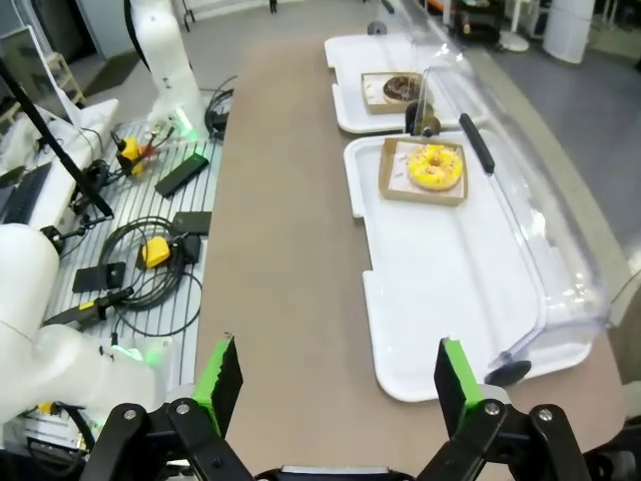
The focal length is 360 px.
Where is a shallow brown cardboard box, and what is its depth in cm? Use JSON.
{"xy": [431, 197], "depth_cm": 55.6}
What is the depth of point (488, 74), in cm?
233.2
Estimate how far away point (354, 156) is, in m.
0.622
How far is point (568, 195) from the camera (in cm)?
164.3
